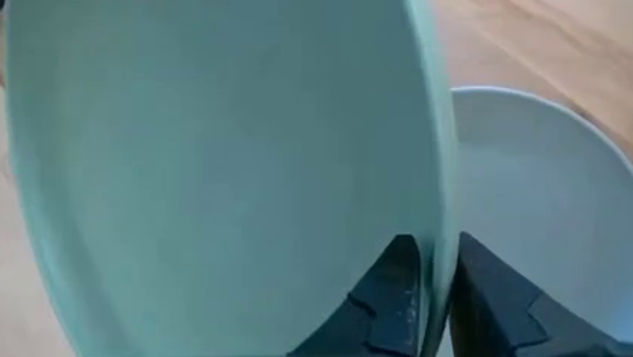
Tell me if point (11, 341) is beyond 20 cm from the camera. yes
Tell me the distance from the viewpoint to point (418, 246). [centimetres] approximately 10 cm
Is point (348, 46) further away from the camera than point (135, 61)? no
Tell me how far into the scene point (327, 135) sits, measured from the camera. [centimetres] approximately 13 cm
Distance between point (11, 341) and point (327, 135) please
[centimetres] approximately 37 cm
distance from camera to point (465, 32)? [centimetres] approximately 31 cm
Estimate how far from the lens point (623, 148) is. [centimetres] approximately 26 cm
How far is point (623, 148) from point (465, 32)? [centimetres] approximately 12 cm
